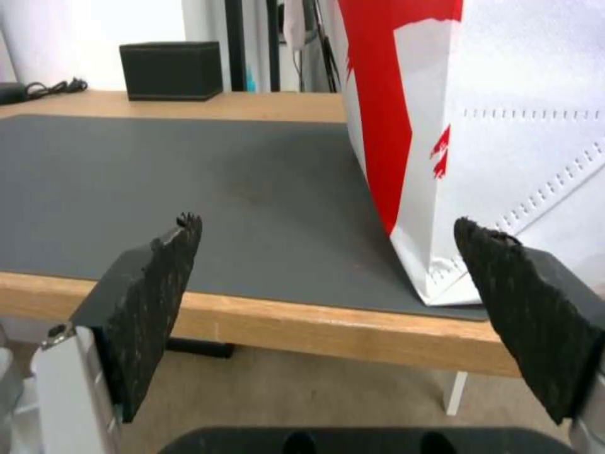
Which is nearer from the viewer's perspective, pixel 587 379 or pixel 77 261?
pixel 587 379

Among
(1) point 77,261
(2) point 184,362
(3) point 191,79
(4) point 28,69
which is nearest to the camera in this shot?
(1) point 77,261

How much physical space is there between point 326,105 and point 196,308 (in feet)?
1.75

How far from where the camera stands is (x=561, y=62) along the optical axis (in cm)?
17.1

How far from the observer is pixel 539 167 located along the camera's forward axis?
0.626 feet

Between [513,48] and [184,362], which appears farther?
[184,362]

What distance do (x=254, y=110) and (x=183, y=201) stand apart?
0.36 metres

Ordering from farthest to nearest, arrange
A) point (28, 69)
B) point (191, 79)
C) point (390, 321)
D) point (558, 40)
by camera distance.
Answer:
point (28, 69) > point (191, 79) > point (390, 321) > point (558, 40)

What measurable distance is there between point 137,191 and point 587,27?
0.41m

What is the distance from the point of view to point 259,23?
137.9 centimetres

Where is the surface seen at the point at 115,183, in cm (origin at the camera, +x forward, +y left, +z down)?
(38.0, 23.9, -4.1)

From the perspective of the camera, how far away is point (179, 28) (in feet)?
2.64

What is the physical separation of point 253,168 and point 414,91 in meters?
0.27

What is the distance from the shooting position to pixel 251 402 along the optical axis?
1023mm

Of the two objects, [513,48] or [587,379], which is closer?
[587,379]

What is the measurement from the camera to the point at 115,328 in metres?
0.07

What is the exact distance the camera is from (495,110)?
181 millimetres

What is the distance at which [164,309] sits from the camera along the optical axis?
0.10m

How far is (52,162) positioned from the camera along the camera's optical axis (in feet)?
1.42

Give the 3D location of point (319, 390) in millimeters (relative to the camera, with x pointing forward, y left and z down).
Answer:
(1053, -49, 426)

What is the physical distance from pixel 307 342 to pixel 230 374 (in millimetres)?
971

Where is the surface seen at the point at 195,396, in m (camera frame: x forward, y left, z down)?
(1.041, 0.378, 0.440)

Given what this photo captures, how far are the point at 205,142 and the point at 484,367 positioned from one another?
0.44 m
